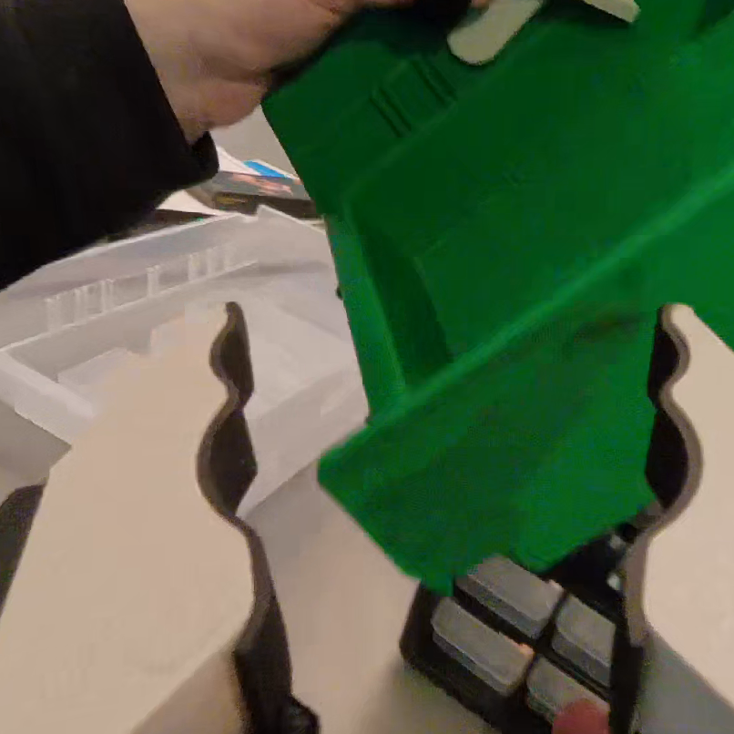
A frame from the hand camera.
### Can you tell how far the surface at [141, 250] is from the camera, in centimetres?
60.4 cm

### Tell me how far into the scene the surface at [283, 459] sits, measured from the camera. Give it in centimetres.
49.7 cm

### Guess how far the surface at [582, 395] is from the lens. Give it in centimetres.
16.3 cm

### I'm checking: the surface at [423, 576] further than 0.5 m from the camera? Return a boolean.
False

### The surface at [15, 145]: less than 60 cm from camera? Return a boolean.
True

